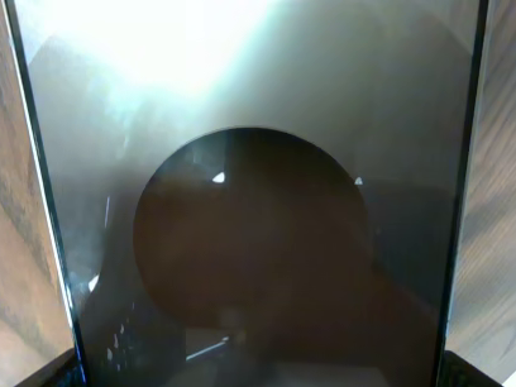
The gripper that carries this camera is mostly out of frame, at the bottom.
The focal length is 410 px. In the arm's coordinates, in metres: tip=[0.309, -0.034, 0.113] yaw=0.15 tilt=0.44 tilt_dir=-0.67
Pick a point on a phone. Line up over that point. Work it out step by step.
Phone: at (251, 125)
Going straight down, the gripper lands at: (266, 373)
Error right in the image ≈ 0.004 m
Error up in the image ≈ 0.052 m
Image right, in the arm's axes = (cos(yaw), sin(yaw)) = (cos(0.15), sin(0.15)) = (0.989, 0.149)
Image up, in the arm's axes = (-sin(yaw), cos(yaw)) = (-0.149, 0.989)
Move = error right · image right + error up · image up = 0.004 · (0.989, 0.149) + 0.052 · (-0.149, 0.989) = (-0.004, 0.052) m
Goal = tip + move = (0.309, -0.034) + (-0.004, 0.052) = (0.305, 0.018) m
Length of the move = √((-0.004)² + 0.052²) = 0.052 m
Already lined up (within 0.02 m)? 0.052 ≥ 0.02, so no
